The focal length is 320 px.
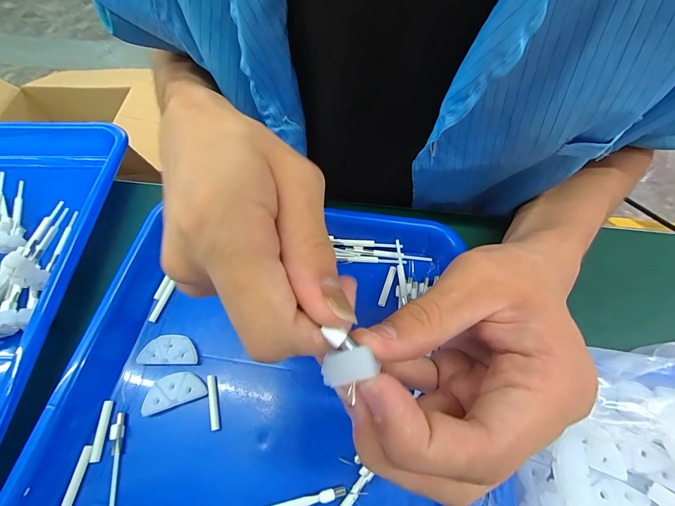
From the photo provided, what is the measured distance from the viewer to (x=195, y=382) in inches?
8.32

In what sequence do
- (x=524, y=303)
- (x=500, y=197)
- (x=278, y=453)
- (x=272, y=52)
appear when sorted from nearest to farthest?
(x=524, y=303) → (x=272, y=52) → (x=278, y=453) → (x=500, y=197)

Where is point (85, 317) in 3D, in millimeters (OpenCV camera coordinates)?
(-194, 50, 247)

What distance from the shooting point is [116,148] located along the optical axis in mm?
288

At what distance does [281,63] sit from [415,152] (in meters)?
0.10

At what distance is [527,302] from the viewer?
0.424 ft

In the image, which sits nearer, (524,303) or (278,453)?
(524,303)

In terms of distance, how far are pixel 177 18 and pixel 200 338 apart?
0.21 meters

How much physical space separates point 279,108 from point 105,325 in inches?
7.26

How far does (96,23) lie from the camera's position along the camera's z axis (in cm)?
167.8

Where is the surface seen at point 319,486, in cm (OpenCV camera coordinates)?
(-1.0, 13.6, 18.7)

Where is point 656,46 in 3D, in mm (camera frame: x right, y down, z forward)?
(136, -88, 137)

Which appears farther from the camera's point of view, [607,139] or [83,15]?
[83,15]

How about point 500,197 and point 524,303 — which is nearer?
point 524,303

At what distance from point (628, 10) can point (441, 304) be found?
5.70 inches

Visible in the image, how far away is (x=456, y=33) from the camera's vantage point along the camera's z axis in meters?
0.15

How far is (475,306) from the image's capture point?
0.13 meters

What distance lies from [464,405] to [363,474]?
9.6cm

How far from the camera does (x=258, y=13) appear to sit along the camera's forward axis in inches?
6.31

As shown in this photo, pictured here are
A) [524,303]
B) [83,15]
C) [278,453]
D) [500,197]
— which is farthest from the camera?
[83,15]

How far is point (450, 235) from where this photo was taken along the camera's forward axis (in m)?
0.24

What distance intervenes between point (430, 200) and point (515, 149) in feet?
0.27

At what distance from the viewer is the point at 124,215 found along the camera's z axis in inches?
11.24
